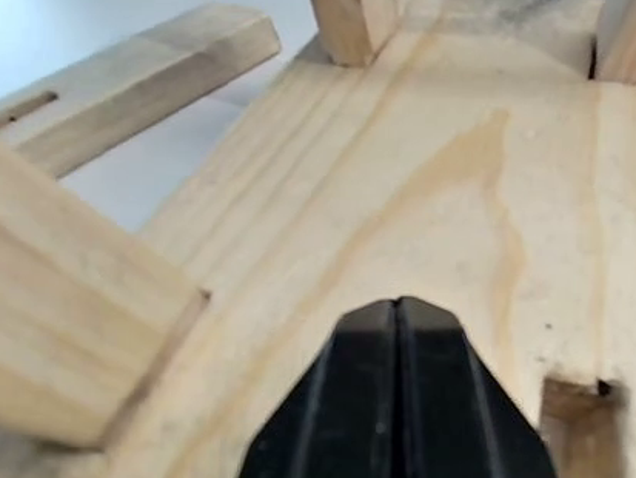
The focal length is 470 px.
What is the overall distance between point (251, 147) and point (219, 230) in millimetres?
39

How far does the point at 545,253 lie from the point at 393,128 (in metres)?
0.066

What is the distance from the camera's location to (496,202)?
4.69 inches

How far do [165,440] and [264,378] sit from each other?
0.022 meters

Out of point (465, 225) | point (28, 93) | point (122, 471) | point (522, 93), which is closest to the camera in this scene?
point (122, 471)

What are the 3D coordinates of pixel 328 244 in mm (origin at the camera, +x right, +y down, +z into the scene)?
(3, 1, 120)

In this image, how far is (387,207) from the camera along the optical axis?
126 mm

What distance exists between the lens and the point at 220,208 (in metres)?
0.137

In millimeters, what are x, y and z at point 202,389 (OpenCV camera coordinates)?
(-24, 31, 97)

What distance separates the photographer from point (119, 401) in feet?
0.318

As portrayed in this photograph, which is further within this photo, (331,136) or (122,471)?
(331,136)

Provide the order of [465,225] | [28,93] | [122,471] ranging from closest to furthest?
[122,471]
[465,225]
[28,93]

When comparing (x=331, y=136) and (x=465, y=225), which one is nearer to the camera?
(x=465, y=225)

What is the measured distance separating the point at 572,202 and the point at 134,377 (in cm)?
11.0

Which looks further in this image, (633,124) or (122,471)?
(633,124)

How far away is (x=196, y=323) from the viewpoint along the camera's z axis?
4.37 inches

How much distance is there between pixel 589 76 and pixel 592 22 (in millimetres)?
37

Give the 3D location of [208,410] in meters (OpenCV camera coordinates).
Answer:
(-0.022, 0.034, 0.094)

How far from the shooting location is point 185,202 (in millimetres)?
144

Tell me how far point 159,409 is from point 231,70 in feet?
0.563

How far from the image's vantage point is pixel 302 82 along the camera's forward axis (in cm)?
18.3

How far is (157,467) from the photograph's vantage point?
0.291 ft

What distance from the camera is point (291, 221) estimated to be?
0.128m
